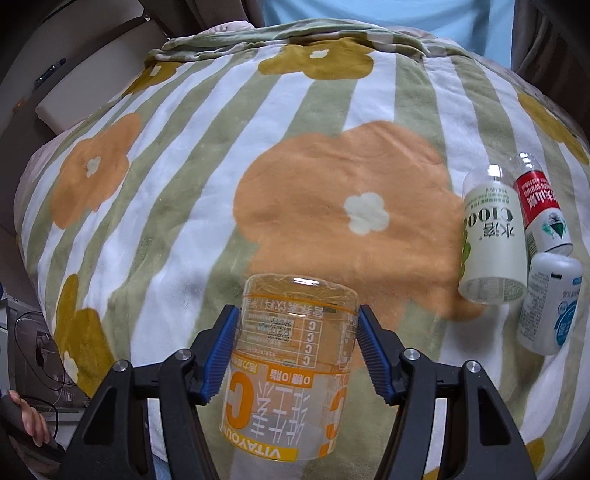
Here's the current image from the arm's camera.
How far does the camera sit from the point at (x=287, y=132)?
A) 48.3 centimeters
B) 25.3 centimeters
B)
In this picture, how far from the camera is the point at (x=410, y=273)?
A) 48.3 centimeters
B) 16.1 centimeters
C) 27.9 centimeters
B)
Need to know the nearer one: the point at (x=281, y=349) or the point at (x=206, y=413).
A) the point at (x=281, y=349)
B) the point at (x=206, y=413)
A)
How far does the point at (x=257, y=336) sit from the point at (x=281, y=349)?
1.2 centimeters
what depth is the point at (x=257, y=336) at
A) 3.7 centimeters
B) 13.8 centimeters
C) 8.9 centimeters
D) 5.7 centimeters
C)
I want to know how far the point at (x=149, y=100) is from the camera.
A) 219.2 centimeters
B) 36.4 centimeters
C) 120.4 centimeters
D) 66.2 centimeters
B)
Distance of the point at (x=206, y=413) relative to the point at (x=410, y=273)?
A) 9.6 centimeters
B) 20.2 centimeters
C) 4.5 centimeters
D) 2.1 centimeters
B)
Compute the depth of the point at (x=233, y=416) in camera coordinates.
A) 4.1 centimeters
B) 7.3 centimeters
B)
